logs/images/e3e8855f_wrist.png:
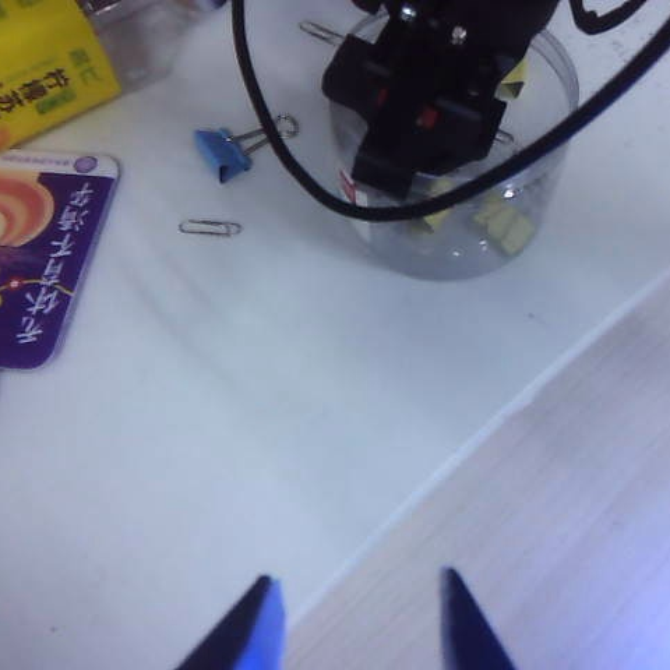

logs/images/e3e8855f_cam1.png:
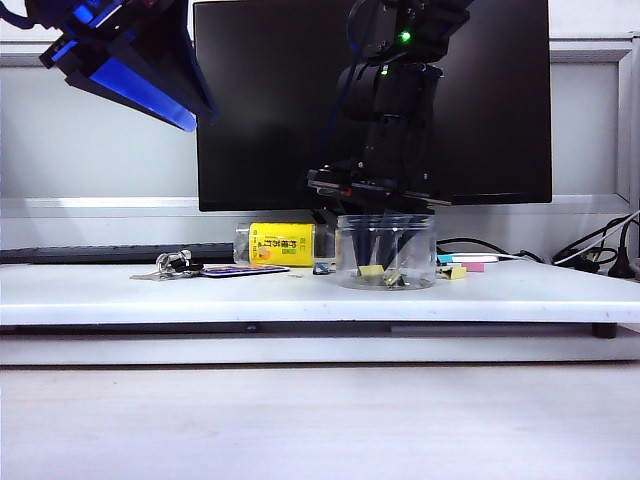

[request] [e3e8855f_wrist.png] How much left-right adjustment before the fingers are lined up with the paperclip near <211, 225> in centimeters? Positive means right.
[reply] -9.1
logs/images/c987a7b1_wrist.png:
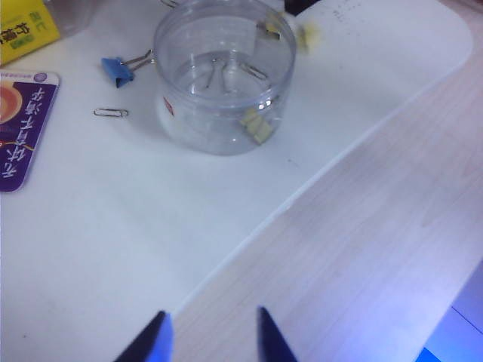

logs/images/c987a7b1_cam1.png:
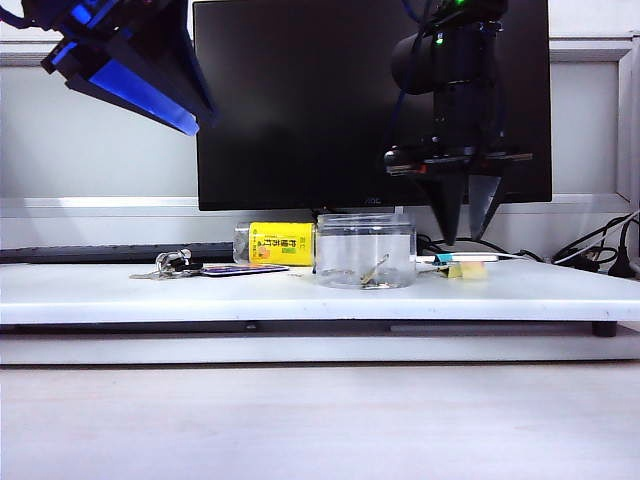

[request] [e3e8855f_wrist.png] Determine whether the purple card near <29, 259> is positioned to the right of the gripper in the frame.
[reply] No
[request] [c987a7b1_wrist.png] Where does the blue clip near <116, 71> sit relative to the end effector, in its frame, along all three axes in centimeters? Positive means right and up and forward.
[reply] (-10.4, 2.0, 23.5)
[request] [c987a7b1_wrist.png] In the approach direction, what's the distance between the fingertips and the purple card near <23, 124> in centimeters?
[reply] 19.2
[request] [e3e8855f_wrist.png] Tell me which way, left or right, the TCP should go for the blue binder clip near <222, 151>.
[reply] left
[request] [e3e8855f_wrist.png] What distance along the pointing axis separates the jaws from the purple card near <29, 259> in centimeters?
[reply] 19.3
